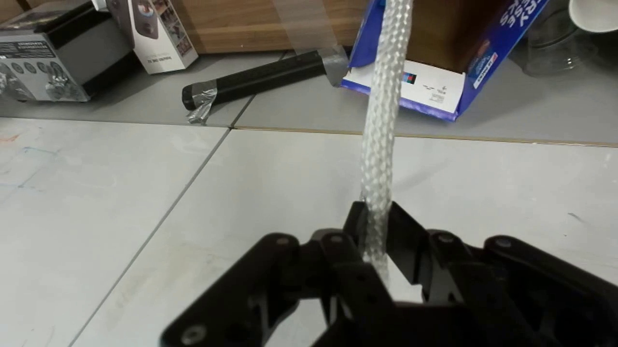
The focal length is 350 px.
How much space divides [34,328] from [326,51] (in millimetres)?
600

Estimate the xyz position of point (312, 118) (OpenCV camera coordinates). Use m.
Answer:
(0.002, -0.093, 0.581)

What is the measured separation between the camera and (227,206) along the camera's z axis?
0.469 m

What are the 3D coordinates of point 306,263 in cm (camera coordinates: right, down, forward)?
(-0.2, 3.0, 12.1)

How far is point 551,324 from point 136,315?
38.4 centimetres

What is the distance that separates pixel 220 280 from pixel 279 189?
1.217ft

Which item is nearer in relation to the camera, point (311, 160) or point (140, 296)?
point (140, 296)

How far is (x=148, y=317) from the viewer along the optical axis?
37.0cm

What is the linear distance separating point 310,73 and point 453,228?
0.411 m

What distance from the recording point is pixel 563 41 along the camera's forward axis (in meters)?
0.513

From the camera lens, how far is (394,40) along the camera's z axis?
0.166 m

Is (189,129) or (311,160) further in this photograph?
(189,129)

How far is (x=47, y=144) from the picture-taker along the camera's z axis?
0.684m

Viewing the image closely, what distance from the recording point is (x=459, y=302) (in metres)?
0.095

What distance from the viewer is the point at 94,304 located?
396mm

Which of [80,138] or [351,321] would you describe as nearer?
[351,321]

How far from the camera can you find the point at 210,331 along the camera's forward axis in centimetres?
8.4
